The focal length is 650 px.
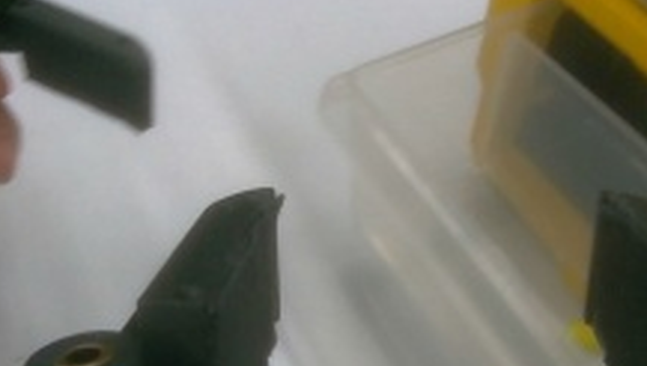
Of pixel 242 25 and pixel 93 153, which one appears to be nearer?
pixel 93 153

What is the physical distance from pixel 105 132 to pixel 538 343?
0.256m

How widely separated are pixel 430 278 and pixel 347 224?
72mm

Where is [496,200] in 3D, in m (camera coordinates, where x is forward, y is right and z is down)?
(0.280, 0.076, 0.008)

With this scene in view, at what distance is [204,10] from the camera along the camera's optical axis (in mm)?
405

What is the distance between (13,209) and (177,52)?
128mm

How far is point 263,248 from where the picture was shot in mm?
86

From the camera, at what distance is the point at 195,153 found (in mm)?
330

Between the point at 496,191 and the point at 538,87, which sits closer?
the point at 538,87

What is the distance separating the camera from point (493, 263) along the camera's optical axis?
0.524 feet

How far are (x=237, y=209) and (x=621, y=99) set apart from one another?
0.185 meters

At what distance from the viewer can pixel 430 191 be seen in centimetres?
17.6

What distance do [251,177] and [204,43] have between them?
0.354ft

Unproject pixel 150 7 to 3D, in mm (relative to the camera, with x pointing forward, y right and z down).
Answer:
(405, -104, -107)

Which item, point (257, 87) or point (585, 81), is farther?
point (257, 87)

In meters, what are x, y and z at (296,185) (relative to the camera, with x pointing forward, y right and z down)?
(0.314, -0.012, 0.001)

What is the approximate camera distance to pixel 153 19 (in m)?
0.398

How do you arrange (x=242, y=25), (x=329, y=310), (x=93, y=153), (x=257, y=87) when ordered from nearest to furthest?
(x=329, y=310)
(x=93, y=153)
(x=257, y=87)
(x=242, y=25)

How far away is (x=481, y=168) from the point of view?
0.900 ft

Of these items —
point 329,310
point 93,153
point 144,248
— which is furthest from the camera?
point 93,153

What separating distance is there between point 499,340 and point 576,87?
96 mm

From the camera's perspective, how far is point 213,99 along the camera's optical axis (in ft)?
1.163

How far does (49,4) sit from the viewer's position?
0.174 m
